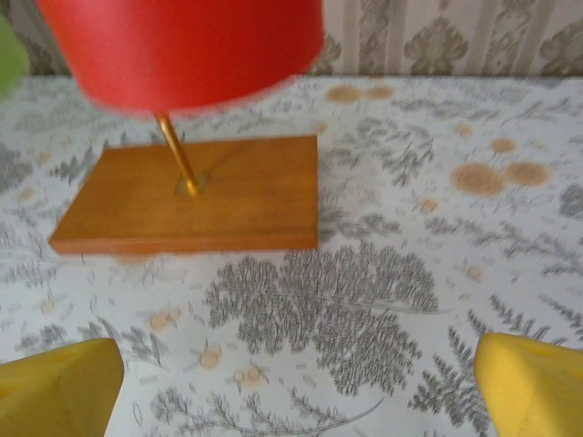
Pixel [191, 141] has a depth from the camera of 0.375 meters.
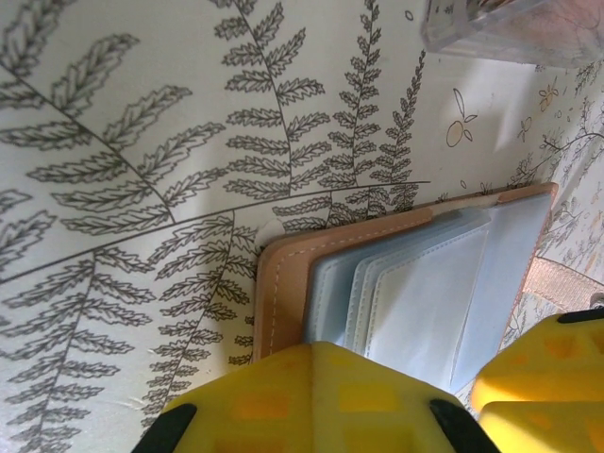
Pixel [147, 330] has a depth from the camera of 0.068 meters.
